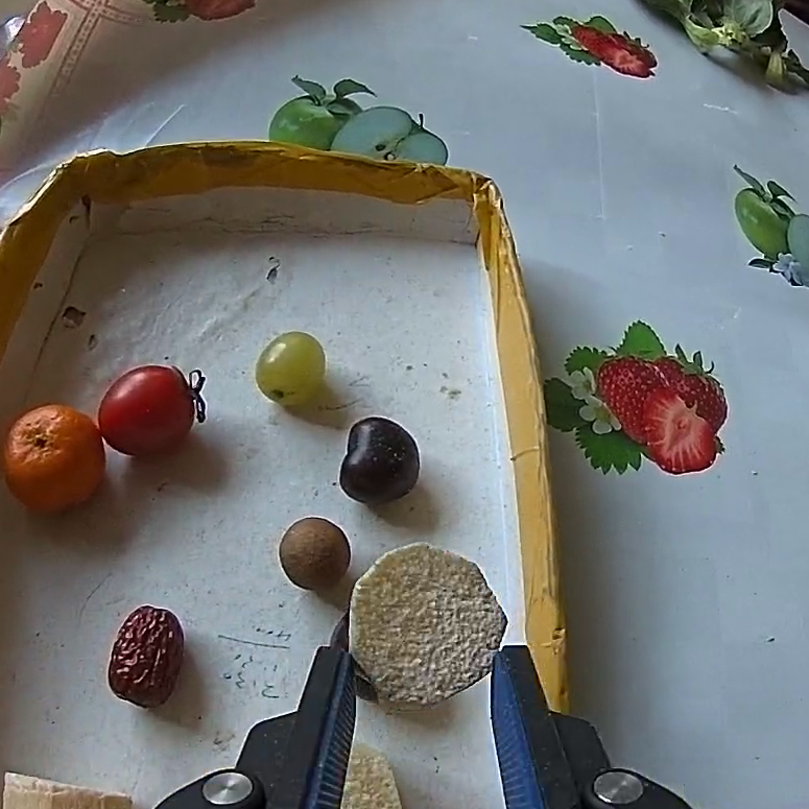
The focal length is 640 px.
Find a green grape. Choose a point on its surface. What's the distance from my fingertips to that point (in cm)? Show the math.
Where the fingertips would meet: pixel (419, 668), depth ≈ 13.1 cm
Green grape: pixel (292, 363), depth ≈ 21.0 cm
Forward = object depth − fingertip depth = 21.0 − 13.1 = 7.9 cm
Right of the fingertips ≈ -4.3 cm
Down from the fingertips ≈ -8.1 cm
Total distance = √(forward² + right² + down²) = √(7.9² + (-4.3)² + (-8.1)²) = 12.1 cm
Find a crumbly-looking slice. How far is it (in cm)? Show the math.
Position in the image: (426, 623)
Edges: (384, 554), (460, 690)
Size in pixels = √((460 − 384)² + (690 − 554)²) = 156 px
Real size ≈ 2.9 cm
Distance from the camera = focal length × real size ÷ size in pixels = 640 × 2.9 ÷ 156 = 11.9 cm
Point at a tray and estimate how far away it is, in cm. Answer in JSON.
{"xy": [182, 256], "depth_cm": 24.6}
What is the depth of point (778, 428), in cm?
25.0
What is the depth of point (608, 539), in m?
0.218
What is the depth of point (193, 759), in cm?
16.9
